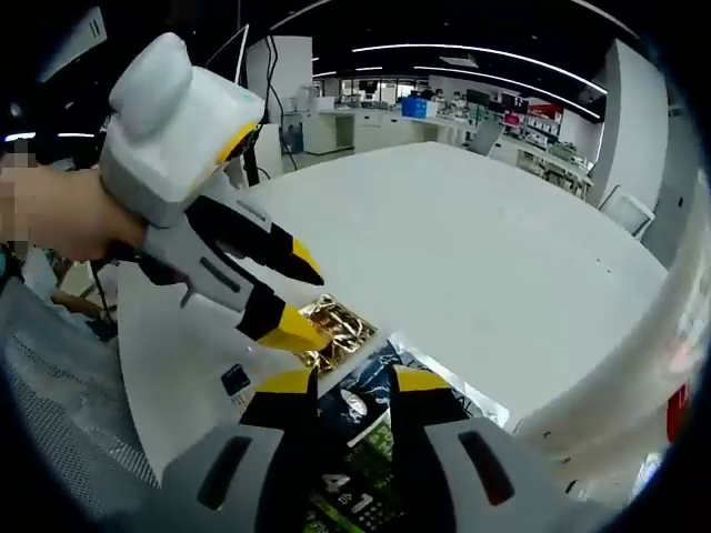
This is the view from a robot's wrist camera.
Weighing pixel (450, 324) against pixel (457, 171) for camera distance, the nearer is pixel (450, 324).
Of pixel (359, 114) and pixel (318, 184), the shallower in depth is pixel (318, 184).
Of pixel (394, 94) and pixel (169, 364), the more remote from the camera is pixel (394, 94).
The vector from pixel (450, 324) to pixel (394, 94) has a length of 580.1 cm.
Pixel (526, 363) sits 14.9 cm from the camera.
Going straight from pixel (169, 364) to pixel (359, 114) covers 306.2 cm.
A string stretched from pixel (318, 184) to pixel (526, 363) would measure 44.1 cm.
